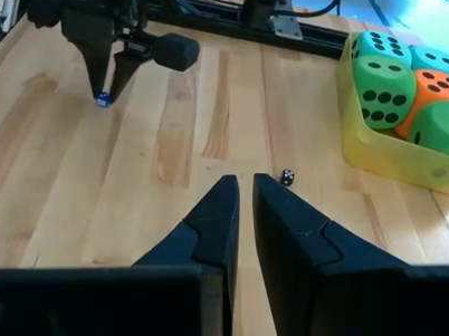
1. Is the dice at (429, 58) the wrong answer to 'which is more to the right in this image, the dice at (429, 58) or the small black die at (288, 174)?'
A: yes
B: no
B
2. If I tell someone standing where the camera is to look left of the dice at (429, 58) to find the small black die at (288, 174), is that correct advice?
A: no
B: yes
B
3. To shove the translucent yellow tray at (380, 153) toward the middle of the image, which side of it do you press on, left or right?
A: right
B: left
A
